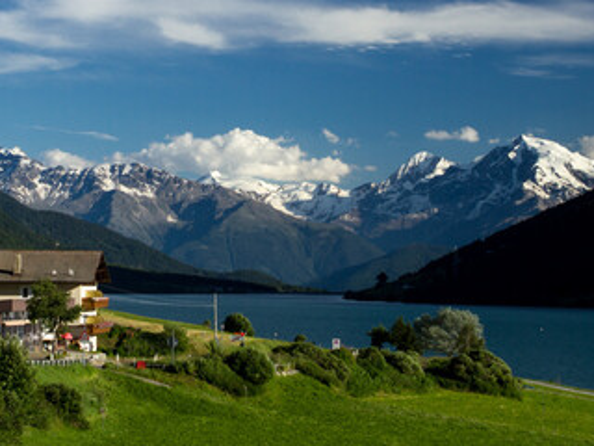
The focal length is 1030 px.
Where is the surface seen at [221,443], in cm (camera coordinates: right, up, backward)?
(-406, -1185, -5532)

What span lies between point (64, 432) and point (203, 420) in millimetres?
11287

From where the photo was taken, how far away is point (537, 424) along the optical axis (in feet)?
264

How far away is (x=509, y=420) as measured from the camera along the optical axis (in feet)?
266

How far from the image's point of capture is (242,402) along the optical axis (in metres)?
73.8

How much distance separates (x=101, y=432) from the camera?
180 feet

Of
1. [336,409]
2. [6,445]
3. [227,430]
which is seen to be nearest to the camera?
[6,445]

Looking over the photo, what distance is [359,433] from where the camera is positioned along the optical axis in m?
64.0

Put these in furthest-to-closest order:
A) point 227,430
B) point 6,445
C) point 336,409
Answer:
point 336,409 → point 227,430 → point 6,445

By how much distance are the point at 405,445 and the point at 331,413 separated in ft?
40.7

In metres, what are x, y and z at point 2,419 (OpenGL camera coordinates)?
(-14.20, -9.48, -48.77)

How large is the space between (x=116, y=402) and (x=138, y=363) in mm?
15537

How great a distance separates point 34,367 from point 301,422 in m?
18.1

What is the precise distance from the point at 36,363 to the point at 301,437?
60.3 ft

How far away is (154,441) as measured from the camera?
54.0 meters

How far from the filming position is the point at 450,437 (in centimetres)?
6594

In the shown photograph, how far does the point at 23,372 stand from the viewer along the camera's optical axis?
53.2 metres

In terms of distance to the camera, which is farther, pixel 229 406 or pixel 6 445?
pixel 229 406

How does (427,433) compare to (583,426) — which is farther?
(583,426)

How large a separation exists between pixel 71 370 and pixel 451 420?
27.4 m

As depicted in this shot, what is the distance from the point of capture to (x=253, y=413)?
223 feet

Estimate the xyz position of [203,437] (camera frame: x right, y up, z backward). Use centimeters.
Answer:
(-517, -1181, -5648)

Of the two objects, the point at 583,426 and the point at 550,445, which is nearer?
the point at 550,445
